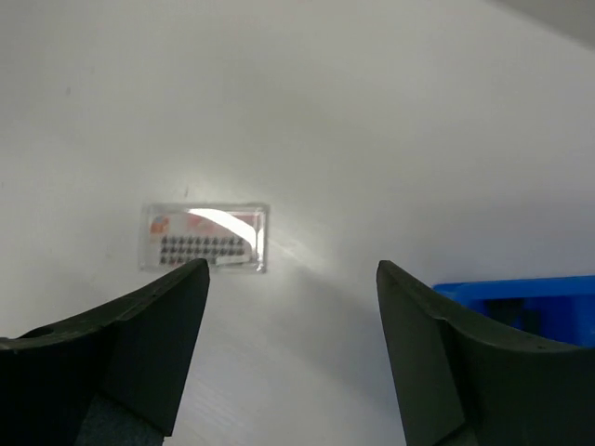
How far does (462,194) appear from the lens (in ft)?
1.067

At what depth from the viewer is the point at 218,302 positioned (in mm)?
333

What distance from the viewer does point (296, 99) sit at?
350 millimetres

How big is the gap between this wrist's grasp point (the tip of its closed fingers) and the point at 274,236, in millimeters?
188

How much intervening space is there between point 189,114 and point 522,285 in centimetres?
31.8

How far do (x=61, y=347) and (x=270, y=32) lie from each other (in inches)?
14.33

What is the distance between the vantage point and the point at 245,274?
0.334 m

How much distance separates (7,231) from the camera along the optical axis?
36.1 centimetres

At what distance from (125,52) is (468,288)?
388 millimetres

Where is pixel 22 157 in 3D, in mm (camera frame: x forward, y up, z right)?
(369, 64, -289)

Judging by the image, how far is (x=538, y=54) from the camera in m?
0.333

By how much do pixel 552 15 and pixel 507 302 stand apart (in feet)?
0.870

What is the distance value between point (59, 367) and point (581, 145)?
0.397 metres

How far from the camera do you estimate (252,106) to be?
1.158 feet

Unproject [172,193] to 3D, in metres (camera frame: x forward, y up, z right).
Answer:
(0.350, 0.026, -0.128)

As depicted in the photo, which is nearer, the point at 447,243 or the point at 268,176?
the point at 447,243

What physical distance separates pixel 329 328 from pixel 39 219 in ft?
0.997

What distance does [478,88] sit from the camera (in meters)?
0.335

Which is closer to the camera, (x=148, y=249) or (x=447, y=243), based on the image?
(x=447, y=243)

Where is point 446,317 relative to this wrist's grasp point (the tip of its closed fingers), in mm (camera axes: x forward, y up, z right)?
(-62, -4, 39)

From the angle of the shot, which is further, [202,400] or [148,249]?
[148,249]

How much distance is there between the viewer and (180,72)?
364 mm

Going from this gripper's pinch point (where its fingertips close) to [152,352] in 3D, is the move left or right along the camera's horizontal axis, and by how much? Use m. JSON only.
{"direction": "left", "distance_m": 0.035}

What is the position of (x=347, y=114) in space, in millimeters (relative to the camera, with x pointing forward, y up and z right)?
(343, 99, 39)

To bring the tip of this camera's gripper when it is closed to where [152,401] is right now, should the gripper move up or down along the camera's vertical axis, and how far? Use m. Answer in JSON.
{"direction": "down", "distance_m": 0.030}
